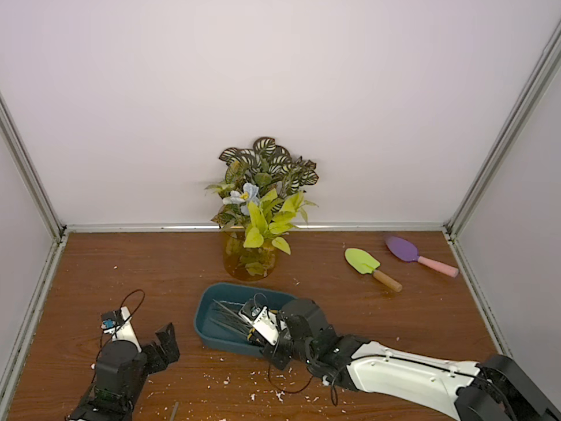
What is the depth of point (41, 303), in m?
1.112
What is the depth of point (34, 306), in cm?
113.4
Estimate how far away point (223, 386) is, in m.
0.934
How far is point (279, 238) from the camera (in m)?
0.921
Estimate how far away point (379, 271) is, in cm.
112.0
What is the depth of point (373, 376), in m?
0.604
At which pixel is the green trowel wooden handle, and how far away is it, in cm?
(362, 261), 116.1 cm
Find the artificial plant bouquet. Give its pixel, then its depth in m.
(262, 195), 0.987 m
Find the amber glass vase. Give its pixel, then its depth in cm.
(249, 265), 112.2 cm
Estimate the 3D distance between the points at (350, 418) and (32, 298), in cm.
87.9
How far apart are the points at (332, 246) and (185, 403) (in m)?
0.603
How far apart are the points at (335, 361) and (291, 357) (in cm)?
12.2
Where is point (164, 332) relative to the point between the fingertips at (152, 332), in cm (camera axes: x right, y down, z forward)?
4.0, -1.4, -8.8
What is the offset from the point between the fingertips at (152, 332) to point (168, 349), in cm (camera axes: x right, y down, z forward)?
4.7, 1.8, -8.7
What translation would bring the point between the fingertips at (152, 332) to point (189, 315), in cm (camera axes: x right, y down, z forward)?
6.7, -2.7, 9.1
